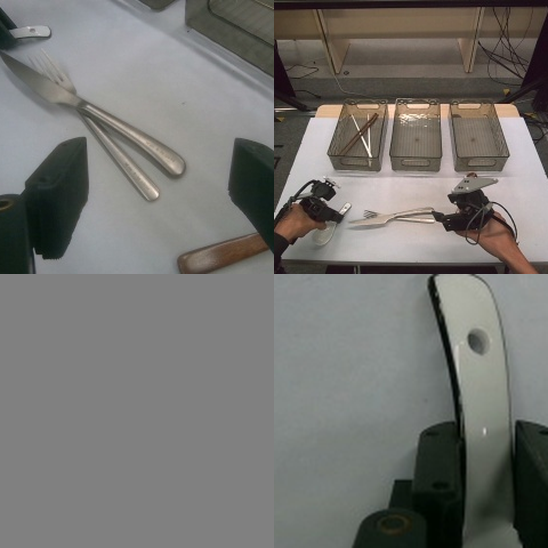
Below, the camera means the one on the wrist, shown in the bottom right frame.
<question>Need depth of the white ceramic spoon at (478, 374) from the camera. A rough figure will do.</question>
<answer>90 millimeters or so.</answer>
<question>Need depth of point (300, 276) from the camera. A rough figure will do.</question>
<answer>105 millimeters or so.</answer>
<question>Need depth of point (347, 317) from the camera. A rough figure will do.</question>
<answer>106 millimeters or so.</answer>
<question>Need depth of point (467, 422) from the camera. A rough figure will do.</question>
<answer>90 millimeters or so.</answer>
